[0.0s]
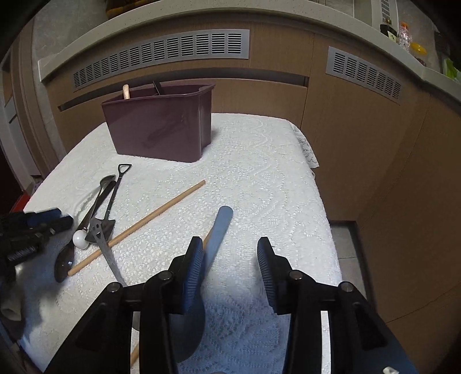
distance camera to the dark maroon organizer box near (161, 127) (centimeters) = 22.4
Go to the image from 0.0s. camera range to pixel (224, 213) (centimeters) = 19.1
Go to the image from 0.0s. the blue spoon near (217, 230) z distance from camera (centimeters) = 17.5
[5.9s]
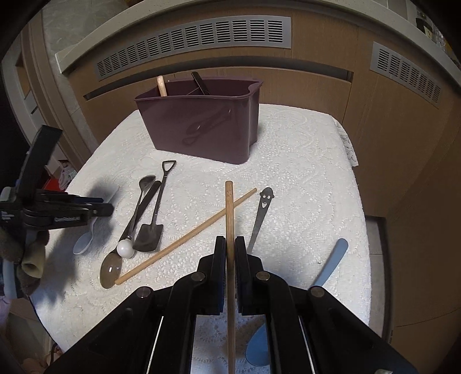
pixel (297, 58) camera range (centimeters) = 27.8
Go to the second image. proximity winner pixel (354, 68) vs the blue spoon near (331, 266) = blue spoon near (331, 266)
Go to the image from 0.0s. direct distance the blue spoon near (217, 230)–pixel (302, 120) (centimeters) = 39.6
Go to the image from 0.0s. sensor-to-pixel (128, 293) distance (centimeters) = 6.8
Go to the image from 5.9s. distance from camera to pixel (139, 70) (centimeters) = 36.1
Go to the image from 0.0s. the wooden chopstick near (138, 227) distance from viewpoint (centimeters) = 17.4
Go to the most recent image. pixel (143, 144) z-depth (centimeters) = 32.0
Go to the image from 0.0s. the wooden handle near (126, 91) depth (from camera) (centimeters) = 25.3
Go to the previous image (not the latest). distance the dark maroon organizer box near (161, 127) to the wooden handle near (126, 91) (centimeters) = 14.6
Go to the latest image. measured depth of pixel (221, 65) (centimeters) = 34.3
